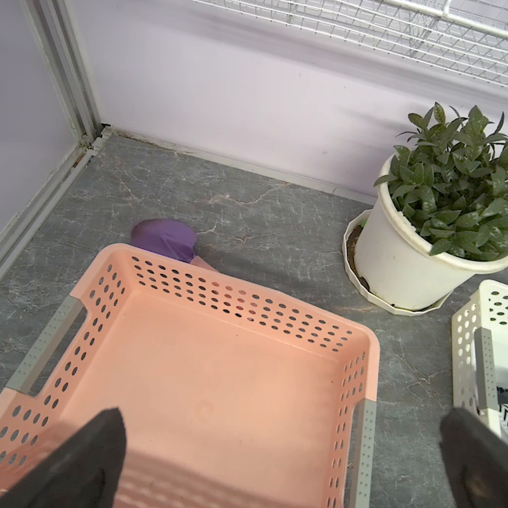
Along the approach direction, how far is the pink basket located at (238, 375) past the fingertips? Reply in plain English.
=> 0.20 m more.
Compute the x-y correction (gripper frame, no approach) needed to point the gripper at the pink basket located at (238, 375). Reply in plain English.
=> It's 0.04 m left and 0.20 m down.
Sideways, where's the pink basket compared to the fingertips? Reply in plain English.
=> Around 0.04 m left.
